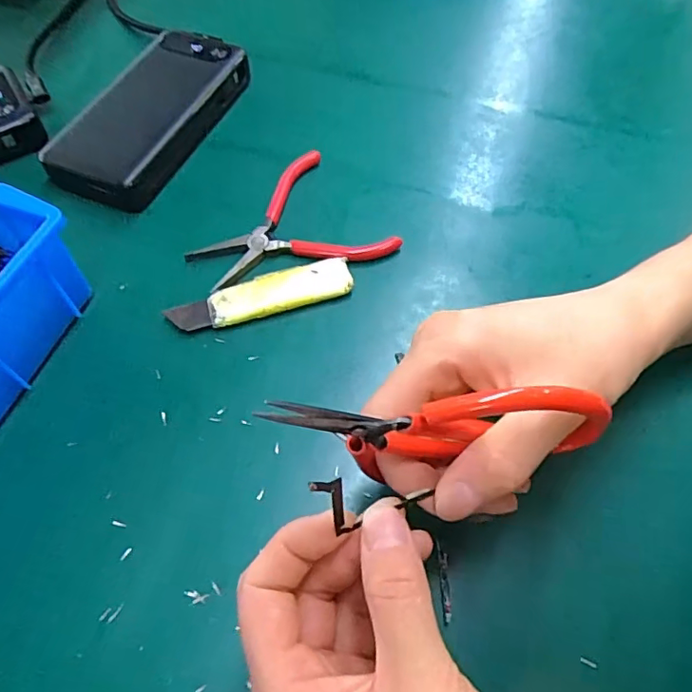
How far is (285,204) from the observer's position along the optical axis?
0.351 m

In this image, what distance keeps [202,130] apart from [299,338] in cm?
18.3

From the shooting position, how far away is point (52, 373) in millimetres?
295

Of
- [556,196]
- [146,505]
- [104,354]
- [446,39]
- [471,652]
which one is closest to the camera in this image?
[471,652]

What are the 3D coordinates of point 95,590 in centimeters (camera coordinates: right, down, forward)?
(-11.0, 10.8, 24.2)

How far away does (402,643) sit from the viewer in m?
0.155

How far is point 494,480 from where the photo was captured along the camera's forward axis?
7.25 inches

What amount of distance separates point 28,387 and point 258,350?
120 millimetres

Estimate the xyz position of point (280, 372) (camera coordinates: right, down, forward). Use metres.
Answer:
(-0.035, 0.014, 0.297)

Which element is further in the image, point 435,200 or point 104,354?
point 435,200

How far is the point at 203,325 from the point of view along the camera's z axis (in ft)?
1.001

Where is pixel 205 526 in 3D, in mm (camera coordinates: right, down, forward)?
(-66, 84, 257)

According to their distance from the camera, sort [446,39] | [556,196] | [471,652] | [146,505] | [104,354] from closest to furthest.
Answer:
1. [471,652]
2. [146,505]
3. [104,354]
4. [556,196]
5. [446,39]

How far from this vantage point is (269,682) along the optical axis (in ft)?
0.528

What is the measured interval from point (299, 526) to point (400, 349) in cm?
13.8

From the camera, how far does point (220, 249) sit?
0.333 metres

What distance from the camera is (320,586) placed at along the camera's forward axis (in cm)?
19.5

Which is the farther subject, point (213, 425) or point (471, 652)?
point (213, 425)

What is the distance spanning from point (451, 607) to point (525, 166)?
282 mm

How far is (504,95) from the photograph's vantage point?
415 mm

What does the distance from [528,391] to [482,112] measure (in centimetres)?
30.2

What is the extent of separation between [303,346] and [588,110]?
0.936 ft

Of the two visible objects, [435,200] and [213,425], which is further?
[435,200]
